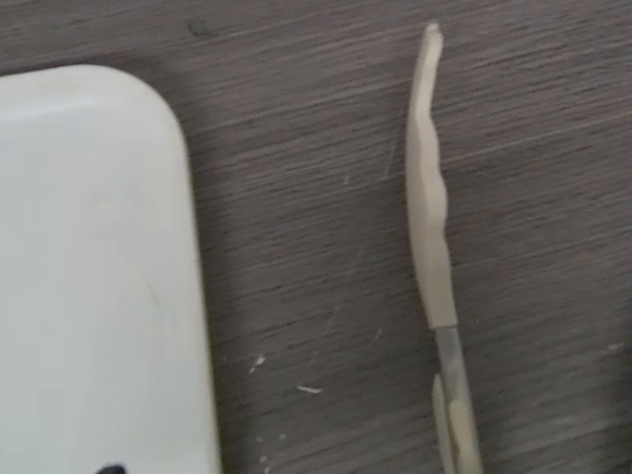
From where this photo was taken, how far away is point (92, 200) (centimetres)? Don't use digits.

Twenty centimetres

Where along the depth axis is point (124, 302), counting from the camera (centimetres)? Don't use digits.

Nineteen centimetres

hey which is further back, point (418, 127) or point (113, 15)

Point (113, 15)

Please report the distance between the lens and point (200, 445). Report lengths in centimetres. Don't use digits.

Eighteen centimetres

Quick one: depth of point (462, 104) (centimetres)? Don't use digits.

Twenty centimetres

